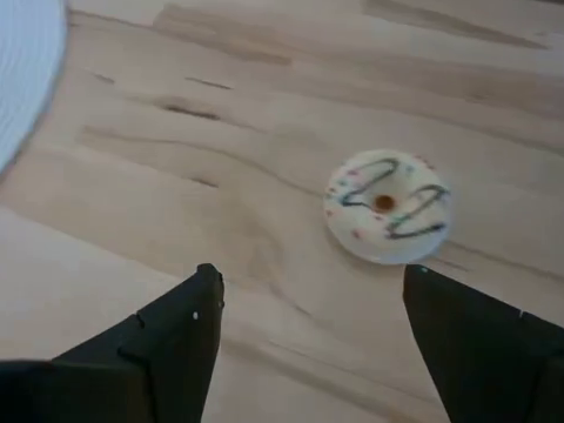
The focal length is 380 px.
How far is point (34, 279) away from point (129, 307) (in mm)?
45

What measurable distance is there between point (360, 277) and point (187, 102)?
123 millimetres

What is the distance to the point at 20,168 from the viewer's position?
18.2 centimetres

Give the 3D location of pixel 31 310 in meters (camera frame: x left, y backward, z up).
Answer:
(0.101, -0.151, -0.040)

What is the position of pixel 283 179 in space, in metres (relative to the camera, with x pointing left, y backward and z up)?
(-0.001, -0.171, 0.014)

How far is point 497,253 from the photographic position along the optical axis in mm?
149

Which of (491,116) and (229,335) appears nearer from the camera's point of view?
(229,335)

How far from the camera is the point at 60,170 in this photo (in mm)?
180

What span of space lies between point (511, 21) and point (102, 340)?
24.6cm

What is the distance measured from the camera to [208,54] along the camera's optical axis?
209mm

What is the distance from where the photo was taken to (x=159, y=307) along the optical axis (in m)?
0.077

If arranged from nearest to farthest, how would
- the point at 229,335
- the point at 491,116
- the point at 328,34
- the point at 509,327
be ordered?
1. the point at 509,327
2. the point at 229,335
3. the point at 491,116
4. the point at 328,34

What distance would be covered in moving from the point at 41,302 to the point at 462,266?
168 mm

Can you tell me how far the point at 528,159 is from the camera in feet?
0.549

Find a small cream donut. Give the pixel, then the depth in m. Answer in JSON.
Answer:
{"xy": [388, 220], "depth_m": 0.141}

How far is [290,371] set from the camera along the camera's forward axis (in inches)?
5.29

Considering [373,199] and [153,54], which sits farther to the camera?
[153,54]

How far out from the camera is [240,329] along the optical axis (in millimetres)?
142
